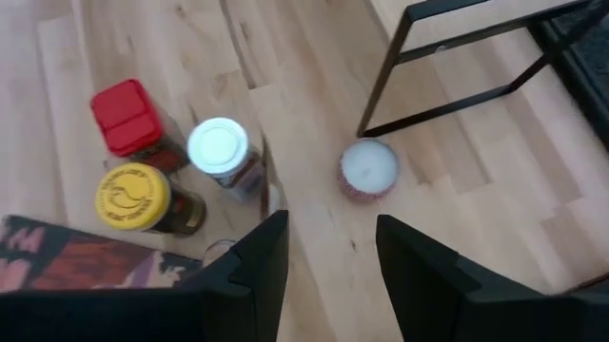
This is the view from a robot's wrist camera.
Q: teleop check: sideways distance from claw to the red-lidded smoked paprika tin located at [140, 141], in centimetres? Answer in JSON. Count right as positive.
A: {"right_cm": -14.9}
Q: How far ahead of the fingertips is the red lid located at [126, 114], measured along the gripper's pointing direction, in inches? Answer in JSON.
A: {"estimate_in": 6.5}
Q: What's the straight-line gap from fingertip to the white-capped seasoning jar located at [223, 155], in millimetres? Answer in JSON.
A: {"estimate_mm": 139}
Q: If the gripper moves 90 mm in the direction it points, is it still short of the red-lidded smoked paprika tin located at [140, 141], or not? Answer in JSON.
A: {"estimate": true}
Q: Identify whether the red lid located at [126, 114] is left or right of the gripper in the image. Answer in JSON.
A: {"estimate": "left"}
